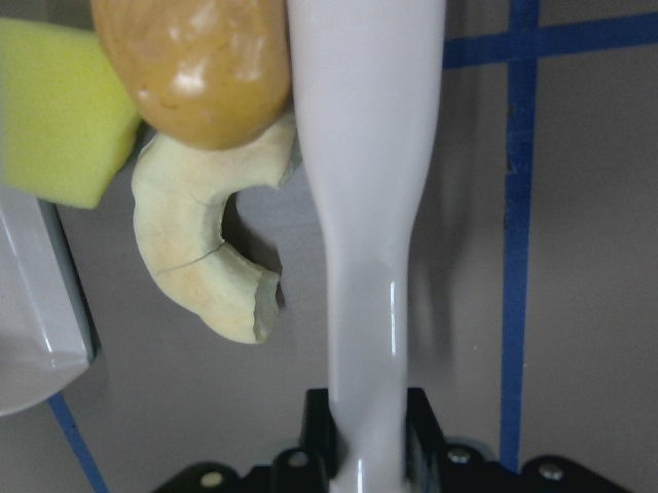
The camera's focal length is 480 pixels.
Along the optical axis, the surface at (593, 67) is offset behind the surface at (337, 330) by 34 mm.
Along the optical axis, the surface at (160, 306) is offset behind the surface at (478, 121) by 49 mm.
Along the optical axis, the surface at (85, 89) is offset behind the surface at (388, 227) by 36 mm.
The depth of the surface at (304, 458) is 111 mm.
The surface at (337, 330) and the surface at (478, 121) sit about 97 mm from each other.
